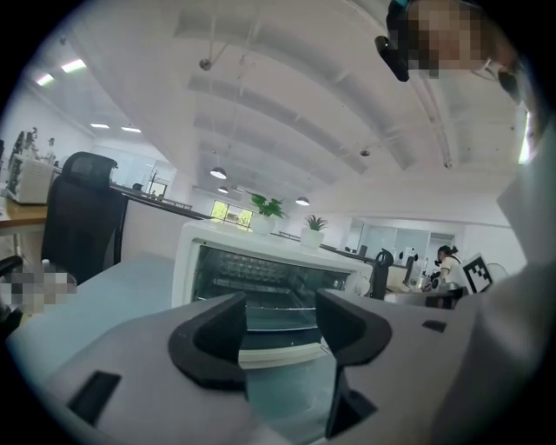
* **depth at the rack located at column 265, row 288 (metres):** 0.44
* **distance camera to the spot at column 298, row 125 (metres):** 2.74
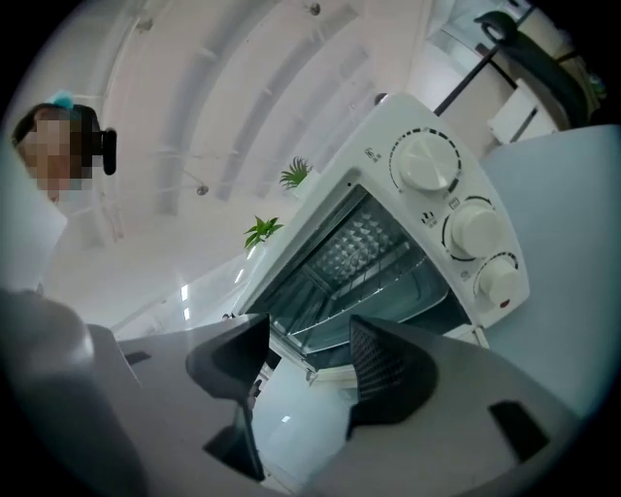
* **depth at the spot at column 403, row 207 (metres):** 0.10
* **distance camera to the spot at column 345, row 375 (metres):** 0.22
